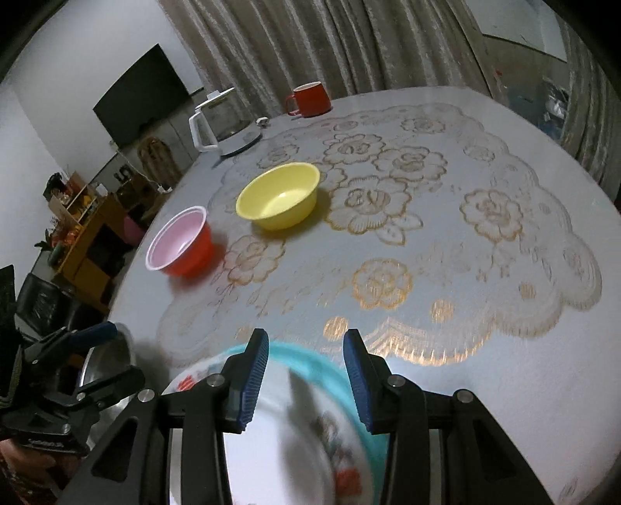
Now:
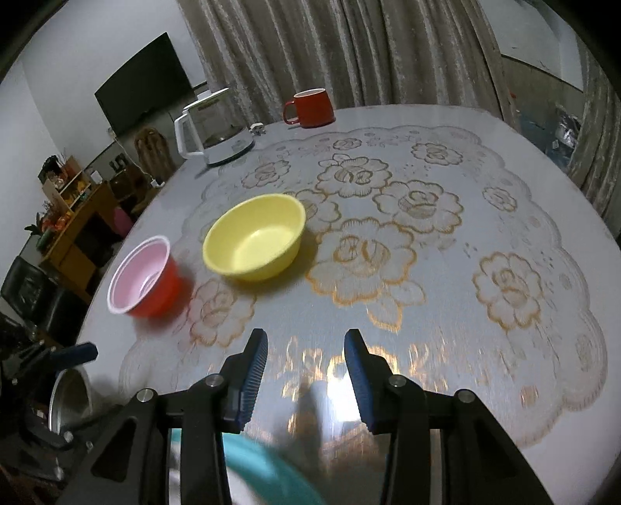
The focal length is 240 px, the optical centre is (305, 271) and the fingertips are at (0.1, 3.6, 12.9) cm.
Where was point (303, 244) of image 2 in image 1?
[319, 199]
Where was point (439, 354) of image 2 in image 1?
[441, 260]
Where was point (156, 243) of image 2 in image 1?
[192, 212]
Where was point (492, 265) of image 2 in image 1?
[475, 198]
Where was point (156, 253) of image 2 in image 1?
[192, 220]
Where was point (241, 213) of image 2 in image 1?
[265, 180]
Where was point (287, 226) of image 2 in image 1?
[304, 187]
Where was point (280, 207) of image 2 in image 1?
[297, 172]
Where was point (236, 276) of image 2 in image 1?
[267, 226]
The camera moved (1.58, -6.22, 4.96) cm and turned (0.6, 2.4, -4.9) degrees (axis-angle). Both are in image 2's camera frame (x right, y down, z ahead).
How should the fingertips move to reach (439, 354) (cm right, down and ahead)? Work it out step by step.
Match in image 1: (441, 260)
Lens distortion: too large to triangulate
Estimated depth ≈ 15.6 cm
Right of the camera ≈ 10.4 cm
Down from the camera ≈ 6.4 cm
Offset = (right, down, depth) − fingertips = (10.4, 6.4, 15.6) − (0.1, 3.6, 12.9) = (10.3, 2.8, 2.7) cm
Would the fingertips close on that exact spot? no
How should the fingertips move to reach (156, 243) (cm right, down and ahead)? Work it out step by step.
Match in image 1: (192, 212)
Lens distortion: too large to triangulate
Estimated depth ≈ 26.9 cm
Right of the camera ≈ -19.5 cm
Down from the camera ≈ -3.7 cm
Offset = (right, down, depth) − fingertips = (-19.5, -3.7, 26.9) − (0.1, 3.6, 12.9) = (-19.6, -7.3, 14.0) cm
Would the fingertips close on that exact spot? no
